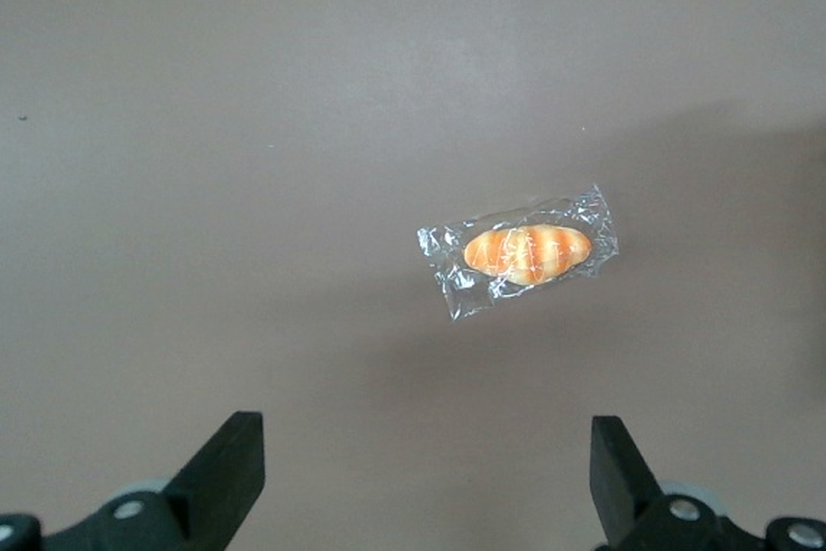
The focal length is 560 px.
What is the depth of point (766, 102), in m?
0.61
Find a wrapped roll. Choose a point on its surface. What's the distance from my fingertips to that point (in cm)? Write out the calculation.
Where the fingertips would meet: pixel (422, 395), depth: about 16.3 cm
Wrapped roll: pixel (524, 253), depth: about 59.3 cm
Forward = object depth - fingertip depth = 59.3 - 16.3 = 43.0 cm
Right of the fingertips: about 7.6 cm
Down from the fingertips: about -1.3 cm
Straight-line distance = sqrt(forward^2 + right^2 + down^2) = sqrt(43.0^2 + 7.6^2 + (-1.3)^2) = 43.7 cm
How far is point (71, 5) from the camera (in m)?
0.59
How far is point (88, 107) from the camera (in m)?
0.60
